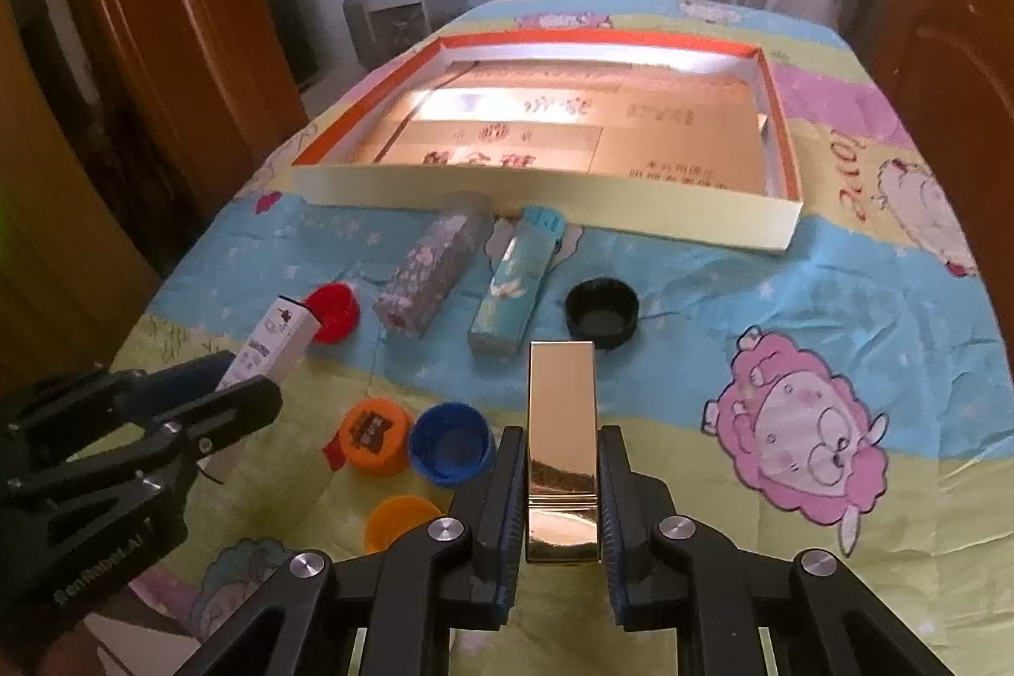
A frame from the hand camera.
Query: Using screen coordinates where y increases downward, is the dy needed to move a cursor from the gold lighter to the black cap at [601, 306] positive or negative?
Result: negative
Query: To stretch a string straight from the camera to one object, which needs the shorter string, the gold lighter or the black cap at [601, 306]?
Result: the gold lighter
